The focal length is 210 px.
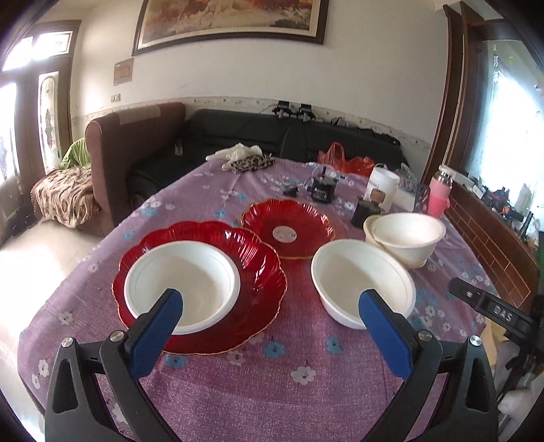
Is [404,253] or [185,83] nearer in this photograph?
[404,253]

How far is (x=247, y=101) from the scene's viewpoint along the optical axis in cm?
154.6

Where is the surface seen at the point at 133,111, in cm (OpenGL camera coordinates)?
(-91.2, 78.0, -99.8)

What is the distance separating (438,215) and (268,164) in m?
0.56

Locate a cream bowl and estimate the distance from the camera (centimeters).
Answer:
(407, 236), 37.0 centimeters

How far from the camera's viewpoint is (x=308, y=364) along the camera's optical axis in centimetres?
19.1

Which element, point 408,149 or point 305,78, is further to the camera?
point 408,149

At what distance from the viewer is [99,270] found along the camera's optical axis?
0.23 meters

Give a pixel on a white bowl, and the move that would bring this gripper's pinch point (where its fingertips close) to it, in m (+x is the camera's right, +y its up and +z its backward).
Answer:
(183, 284), offset (-0.113, -0.036, -0.116)

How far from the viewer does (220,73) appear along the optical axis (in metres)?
1.41

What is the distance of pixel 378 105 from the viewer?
139.5 cm

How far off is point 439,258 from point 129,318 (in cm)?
58.2

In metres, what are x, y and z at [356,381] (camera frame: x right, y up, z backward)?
(0.095, -0.169, -0.171)

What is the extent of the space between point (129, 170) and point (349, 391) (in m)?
1.54

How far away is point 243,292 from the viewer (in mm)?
241

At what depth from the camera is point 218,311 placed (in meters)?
0.18

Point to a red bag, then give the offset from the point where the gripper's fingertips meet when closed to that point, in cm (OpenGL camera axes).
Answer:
(340, 157), offset (41.2, 46.0, -102.4)

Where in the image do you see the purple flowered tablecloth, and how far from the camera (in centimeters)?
(272,383), 16.9 centimeters

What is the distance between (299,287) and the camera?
0.929 ft

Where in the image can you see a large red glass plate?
(264, 271)

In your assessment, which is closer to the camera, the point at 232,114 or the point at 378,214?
the point at 378,214

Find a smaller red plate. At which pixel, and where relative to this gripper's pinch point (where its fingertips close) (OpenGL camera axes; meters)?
(306,223), offset (0.068, 0.046, -0.270)

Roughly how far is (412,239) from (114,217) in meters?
1.58
